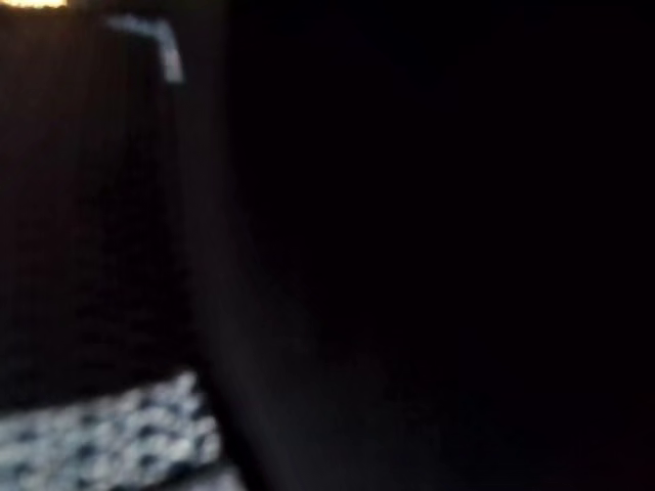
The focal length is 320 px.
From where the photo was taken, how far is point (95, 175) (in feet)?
0.310

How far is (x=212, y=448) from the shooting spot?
7.6cm

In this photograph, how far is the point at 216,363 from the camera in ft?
0.270

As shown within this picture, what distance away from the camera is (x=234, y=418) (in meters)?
0.078

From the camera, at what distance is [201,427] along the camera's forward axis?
0.077 metres

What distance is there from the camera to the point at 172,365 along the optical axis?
8.8cm

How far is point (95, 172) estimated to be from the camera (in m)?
0.095

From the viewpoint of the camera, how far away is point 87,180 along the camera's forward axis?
0.094 m

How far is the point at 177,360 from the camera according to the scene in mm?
90

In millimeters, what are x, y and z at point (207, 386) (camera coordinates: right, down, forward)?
(-31, 30, 79)
